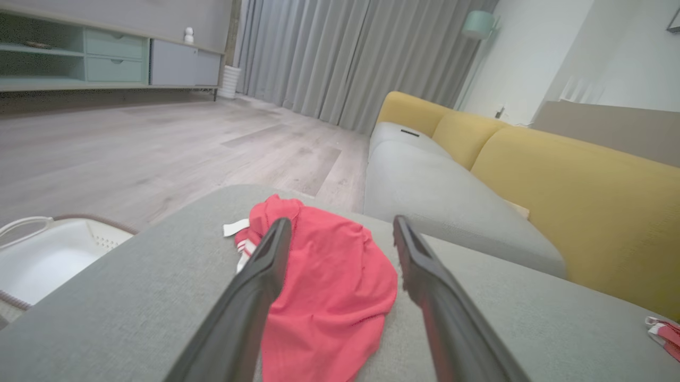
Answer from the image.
Tell me if pixel (88, 50) is farther away than pixel (337, 64). -> Nope.
I need to know which of pixel (587, 237) and pixel (76, 64) is farther from the camera. -> pixel (76, 64)
Which object lies further away from the lens, pixel (509, 15) or pixel (380, 304)? -> pixel (509, 15)
distance camera pixel (285, 179)
In feet, please. Number only. -> 4.8
What's the length of the vector from pixel (337, 64) to pixel (380, 304)? In feet, please. Number only. -> 12.2
how far apart pixel (587, 237) and pixel (88, 50)
In feet, please. Number only. -> 8.0
